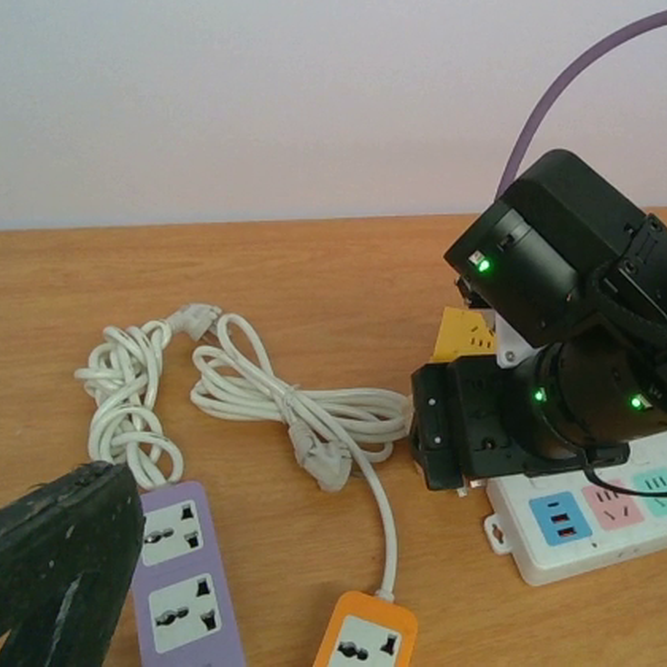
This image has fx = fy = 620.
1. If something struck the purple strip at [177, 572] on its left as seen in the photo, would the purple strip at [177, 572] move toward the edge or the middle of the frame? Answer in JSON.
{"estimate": "the middle"}
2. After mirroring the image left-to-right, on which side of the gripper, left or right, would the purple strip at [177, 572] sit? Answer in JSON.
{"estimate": "right"}
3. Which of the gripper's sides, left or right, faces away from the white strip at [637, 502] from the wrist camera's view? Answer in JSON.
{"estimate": "left"}
